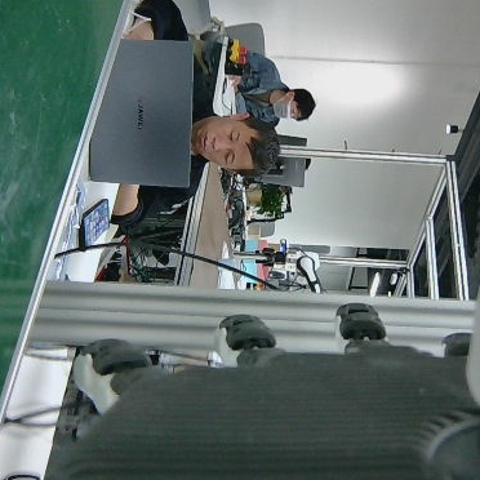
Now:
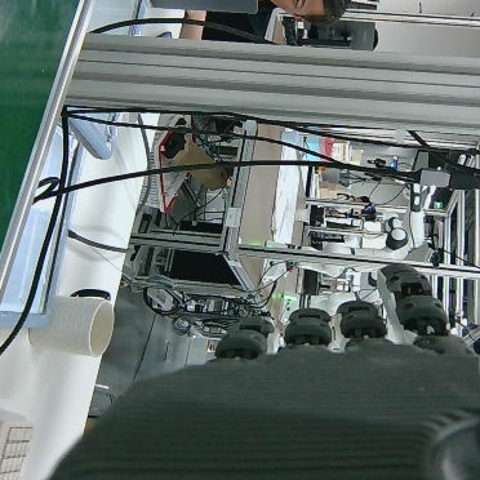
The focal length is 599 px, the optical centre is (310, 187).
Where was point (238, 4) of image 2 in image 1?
[172, 178]
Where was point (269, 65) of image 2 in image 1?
[197, 304]
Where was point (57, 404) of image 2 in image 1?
out of view
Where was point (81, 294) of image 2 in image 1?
out of view
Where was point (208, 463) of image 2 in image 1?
on the gripper
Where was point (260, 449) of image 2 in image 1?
on the gripper
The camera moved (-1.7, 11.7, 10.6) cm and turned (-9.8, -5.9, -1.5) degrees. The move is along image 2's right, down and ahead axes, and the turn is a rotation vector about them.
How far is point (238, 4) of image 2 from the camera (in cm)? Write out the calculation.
Match in image 1: (172, 178)
Lens distortion: small
Without the rotation = (172, 178) rotated by (9.8, 5.9, 1.5) degrees = (236, 72)
Parallax in y = 72 - 4 = 68 px
Pixels from centre = 72 - 187 = -115 px
Depth = (focal length * move down - pixels from centre * move ahead) / parallax = (599 * 11.7 - (-115) * 10.6) / 68 = (7008.3 - (-1219)) / 68 = 8227.3 / 68 = 121.0 cm
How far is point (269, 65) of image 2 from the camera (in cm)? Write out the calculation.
Match in image 1: (197, 304)
Lens distortion: small
Without the rotation = (197, 304) rotated by (9.8, 5.9, 1.5) degrees = (260, 197)
Parallax in y = 197 - 65 = 132 px
Pixels from centre = 197 - 187 = 10 px
Depth = (focal length * move down - pixels from centre * move ahead) / parallax = (599 * 11.7 - 10 * 10.6) / 132 = (7008.3 - 106) / 132 = 6902.3 / 132 = 52.3 cm
